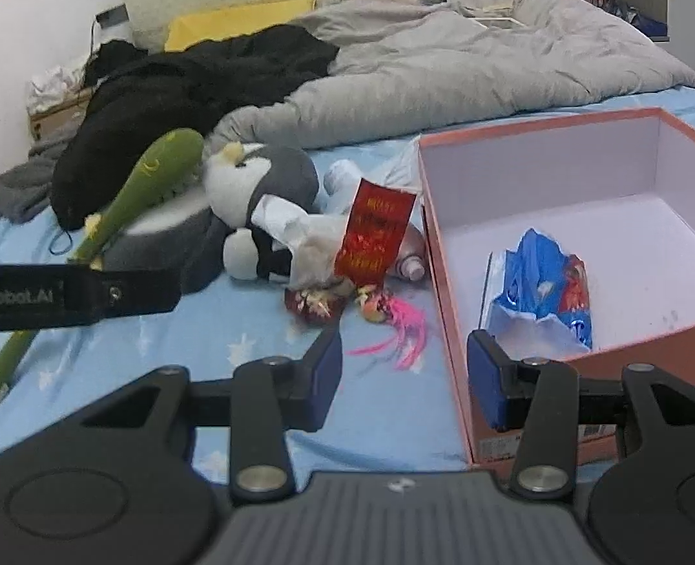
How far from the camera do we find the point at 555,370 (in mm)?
90

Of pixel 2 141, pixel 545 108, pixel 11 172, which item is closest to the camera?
pixel 545 108

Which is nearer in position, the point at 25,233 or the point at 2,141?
the point at 25,233

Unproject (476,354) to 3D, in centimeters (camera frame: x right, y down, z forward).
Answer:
(3.2, 1.9, 11.9)

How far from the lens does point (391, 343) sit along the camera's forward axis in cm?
42.9

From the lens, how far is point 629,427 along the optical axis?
69 mm

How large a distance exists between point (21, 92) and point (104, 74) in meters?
0.412

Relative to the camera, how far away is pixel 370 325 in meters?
0.453

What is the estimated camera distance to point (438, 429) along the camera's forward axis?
347 mm

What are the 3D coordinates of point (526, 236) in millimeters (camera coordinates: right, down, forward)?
(169, -42, 433)

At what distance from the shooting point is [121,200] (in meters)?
0.520

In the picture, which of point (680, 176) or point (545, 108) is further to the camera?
point (545, 108)

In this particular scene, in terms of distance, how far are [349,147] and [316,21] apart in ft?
1.740

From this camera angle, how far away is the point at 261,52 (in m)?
1.004

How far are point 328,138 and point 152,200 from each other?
1.084 feet

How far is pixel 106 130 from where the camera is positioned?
0.695 meters

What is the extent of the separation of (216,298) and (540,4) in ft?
3.927

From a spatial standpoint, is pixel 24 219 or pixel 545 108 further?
pixel 24 219

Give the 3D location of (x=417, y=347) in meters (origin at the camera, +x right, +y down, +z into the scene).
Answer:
(0.060, 0.057, 0.413)

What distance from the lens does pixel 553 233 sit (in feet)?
1.622

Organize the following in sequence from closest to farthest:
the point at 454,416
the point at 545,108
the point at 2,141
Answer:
1. the point at 454,416
2. the point at 545,108
3. the point at 2,141

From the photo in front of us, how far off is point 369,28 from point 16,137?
1.565m

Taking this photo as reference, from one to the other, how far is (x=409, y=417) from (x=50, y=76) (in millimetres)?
2058
